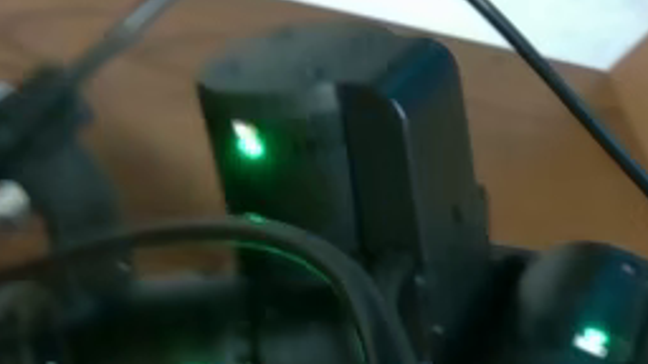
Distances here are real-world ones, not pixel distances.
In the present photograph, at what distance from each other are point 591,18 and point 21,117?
0.894m

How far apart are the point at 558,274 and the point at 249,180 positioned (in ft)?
0.314

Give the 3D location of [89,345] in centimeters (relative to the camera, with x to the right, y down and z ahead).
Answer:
(-7.0, 4.9, 25.4)

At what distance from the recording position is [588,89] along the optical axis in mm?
1071

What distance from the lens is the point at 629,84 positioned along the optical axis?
43.03 inches

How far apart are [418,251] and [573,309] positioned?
0.049 meters

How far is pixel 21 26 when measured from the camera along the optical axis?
651mm

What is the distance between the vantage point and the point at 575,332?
21.8 cm

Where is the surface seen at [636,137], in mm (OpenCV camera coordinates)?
(419, -59, 1067)

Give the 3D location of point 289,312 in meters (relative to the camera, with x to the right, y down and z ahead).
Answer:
(-0.009, 0.038, 0.240)

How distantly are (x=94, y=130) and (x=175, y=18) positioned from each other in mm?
157

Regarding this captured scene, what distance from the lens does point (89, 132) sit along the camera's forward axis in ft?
2.062

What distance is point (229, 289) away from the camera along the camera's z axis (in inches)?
10.14

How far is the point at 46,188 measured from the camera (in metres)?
0.257

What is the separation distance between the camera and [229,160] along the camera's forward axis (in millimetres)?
217

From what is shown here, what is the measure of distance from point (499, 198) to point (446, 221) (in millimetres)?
637

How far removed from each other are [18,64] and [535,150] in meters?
0.556

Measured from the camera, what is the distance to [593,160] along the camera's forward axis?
983mm
